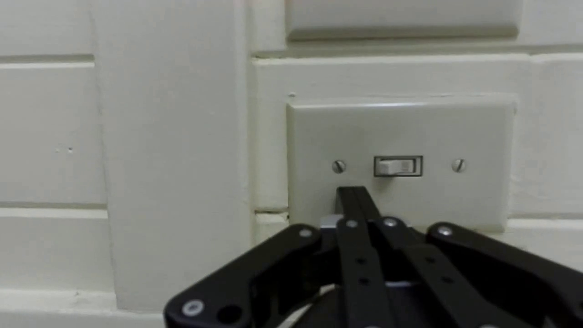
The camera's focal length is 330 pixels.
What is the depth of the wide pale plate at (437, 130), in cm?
16.4
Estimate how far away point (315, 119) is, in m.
0.168
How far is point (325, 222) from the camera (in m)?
0.144
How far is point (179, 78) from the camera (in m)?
0.160
